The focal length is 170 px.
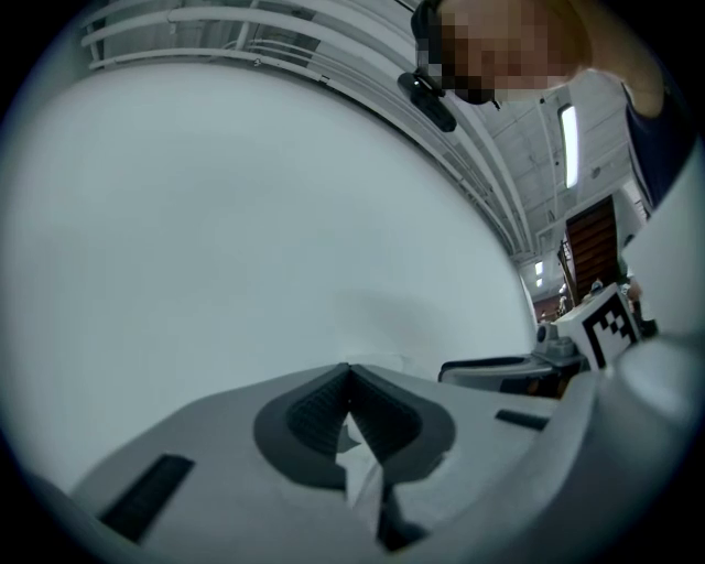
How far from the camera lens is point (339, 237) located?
297 millimetres

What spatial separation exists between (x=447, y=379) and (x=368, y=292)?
178 mm

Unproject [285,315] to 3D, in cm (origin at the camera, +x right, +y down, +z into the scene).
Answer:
(-8.5, 4.4, 20.1)

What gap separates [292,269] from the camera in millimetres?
229

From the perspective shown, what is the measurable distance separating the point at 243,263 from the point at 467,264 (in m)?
0.790

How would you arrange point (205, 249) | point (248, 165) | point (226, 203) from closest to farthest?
point (205, 249) → point (226, 203) → point (248, 165)

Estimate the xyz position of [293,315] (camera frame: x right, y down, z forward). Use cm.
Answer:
(-7.7, 4.5, 20.7)

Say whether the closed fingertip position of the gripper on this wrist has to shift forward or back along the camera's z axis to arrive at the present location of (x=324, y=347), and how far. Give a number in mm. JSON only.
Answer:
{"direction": "forward", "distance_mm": 103}

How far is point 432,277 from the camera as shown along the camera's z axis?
426 mm

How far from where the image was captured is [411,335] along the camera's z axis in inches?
12.04

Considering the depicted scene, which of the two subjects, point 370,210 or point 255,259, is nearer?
point 255,259

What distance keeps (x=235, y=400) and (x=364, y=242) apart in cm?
31.0

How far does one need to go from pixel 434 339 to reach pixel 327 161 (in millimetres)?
510

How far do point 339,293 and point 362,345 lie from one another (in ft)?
0.287

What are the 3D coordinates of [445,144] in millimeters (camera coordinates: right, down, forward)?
(779, -1145, 1047)

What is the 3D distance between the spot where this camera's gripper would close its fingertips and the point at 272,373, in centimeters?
12.9

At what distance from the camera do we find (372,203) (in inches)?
15.77

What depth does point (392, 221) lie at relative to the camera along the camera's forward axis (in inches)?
16.39

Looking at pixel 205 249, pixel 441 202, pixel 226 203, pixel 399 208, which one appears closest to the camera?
pixel 205 249

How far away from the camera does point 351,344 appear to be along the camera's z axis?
9.27 inches

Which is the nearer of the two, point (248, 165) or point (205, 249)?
point (205, 249)

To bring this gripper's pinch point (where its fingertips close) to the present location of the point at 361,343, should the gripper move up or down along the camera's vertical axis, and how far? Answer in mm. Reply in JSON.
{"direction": "down", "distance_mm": 41}

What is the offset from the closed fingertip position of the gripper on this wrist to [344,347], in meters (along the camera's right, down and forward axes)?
(-0.020, 0.041, 0.117)

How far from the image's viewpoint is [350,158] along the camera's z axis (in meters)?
0.444

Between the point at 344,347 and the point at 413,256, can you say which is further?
the point at 413,256

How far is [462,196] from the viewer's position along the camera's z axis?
1327 mm

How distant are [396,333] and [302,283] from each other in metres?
0.184
